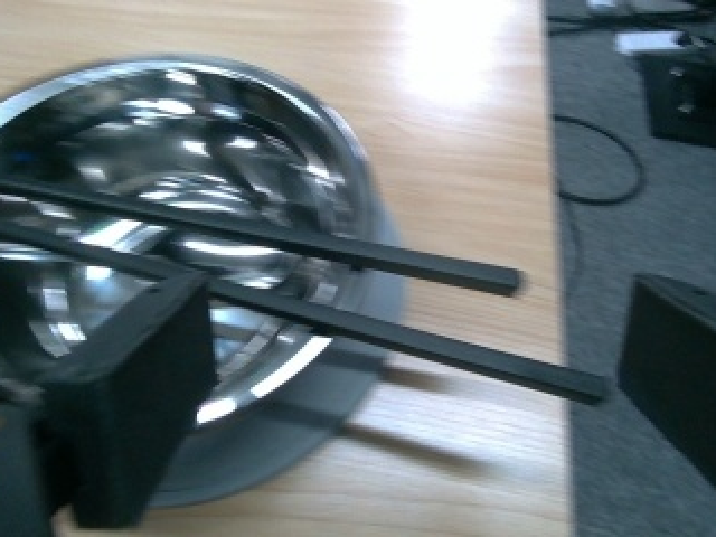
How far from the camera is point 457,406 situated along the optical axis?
166 mm

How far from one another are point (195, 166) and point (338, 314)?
0.098 metres

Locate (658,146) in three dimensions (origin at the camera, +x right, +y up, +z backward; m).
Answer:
(0.708, 0.287, -1.116)

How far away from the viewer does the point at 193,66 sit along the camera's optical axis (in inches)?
6.85

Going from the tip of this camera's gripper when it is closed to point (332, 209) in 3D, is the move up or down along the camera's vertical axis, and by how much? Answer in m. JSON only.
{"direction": "up", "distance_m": 0.028}

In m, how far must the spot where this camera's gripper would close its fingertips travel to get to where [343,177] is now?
0.059

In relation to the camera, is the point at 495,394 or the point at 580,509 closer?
the point at 495,394

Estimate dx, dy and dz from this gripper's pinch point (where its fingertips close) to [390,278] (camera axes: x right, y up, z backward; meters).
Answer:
(0.000, 0.005, -0.075)

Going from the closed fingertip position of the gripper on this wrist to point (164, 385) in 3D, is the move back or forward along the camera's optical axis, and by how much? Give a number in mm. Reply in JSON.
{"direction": "back", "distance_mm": 38}

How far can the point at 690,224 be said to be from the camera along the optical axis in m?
1.003

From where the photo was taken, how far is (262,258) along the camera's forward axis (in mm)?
173

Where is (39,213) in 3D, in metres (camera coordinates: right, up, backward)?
(-0.108, 0.019, -0.166)

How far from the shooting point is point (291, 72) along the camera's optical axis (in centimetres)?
25.1

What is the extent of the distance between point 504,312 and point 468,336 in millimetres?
18

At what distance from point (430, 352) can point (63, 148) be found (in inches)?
5.79

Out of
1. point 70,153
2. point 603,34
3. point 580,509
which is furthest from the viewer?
point 603,34

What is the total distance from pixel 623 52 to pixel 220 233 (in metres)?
1.502

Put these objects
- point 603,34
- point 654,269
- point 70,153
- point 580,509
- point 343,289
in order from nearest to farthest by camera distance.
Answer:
point 343,289 → point 70,153 → point 580,509 → point 654,269 → point 603,34

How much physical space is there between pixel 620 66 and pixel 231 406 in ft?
4.849

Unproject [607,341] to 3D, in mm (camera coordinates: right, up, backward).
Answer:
(453, -132, -865)

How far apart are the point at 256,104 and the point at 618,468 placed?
33.20 inches

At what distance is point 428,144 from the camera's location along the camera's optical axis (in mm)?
229

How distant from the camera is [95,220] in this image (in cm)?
18.0

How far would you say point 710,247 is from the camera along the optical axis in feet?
3.204

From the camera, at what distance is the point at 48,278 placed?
0.164m

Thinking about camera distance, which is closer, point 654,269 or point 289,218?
point 289,218
